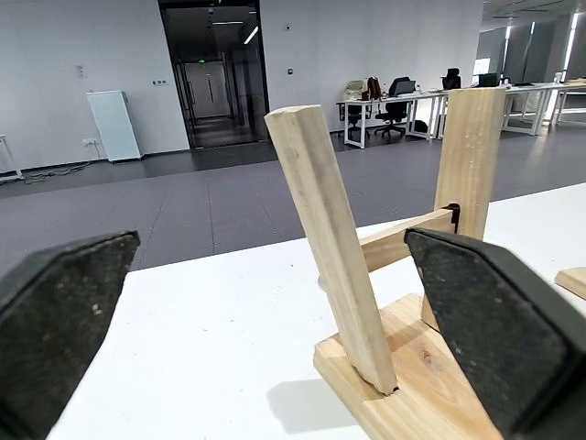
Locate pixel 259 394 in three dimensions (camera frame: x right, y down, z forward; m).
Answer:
(-0.029, 0.153, 0.260)

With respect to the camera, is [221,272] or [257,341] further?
[221,272]

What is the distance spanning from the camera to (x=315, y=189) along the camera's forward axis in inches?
6.37

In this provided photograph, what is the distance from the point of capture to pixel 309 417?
0.237 meters

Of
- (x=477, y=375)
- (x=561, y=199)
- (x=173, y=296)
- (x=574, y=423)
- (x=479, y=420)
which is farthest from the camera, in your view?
(x=561, y=199)

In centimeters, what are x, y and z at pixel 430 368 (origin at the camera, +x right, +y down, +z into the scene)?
(12.4, 12.2, 24.6)

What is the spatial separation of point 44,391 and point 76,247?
0.106 ft

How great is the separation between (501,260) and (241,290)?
0.378 m

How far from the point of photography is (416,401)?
8.61 inches

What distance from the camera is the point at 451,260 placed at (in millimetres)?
75

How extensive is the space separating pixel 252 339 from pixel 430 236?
0.927 feet

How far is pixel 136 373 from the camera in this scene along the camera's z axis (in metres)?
0.290

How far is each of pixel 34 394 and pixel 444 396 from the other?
26.0 cm

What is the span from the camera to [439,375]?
0.784ft

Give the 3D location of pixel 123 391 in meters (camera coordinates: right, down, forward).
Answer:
(-0.164, 0.158, 0.272)

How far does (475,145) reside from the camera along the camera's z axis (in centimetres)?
22.6

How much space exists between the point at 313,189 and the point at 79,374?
130 millimetres

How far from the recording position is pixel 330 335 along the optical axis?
12.53 inches

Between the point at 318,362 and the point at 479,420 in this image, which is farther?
the point at 318,362

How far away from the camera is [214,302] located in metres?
0.391

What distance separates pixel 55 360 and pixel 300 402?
0.770 ft

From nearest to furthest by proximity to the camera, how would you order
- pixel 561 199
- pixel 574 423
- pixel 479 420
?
pixel 574 423 → pixel 479 420 → pixel 561 199
